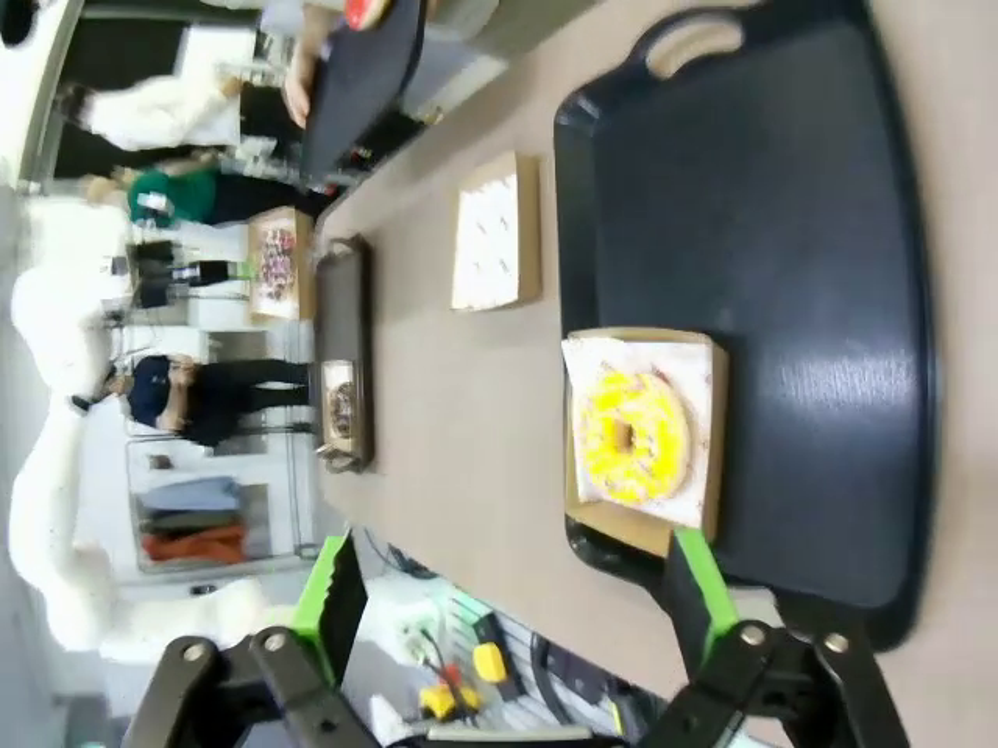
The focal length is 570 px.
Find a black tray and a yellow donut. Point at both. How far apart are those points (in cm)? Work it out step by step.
Black tray: pixel (739, 203), depth: about 33.2 cm
Yellow donut: pixel (635, 427), depth: about 37.1 cm
Gap across the image: about 15.9 cm
Depth gap = 37.1 - 33.2 = 3.9 cm
Straight-line distance = sqrt(gap across the image^2 + depth gap^2) = sqrt(15.9^2 + 3.9^2) = 16.4 cm
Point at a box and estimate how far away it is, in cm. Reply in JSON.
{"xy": [283, 229], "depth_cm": 62.9}
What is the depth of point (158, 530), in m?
3.363
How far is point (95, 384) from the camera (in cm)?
63.9
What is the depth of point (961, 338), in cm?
22.4
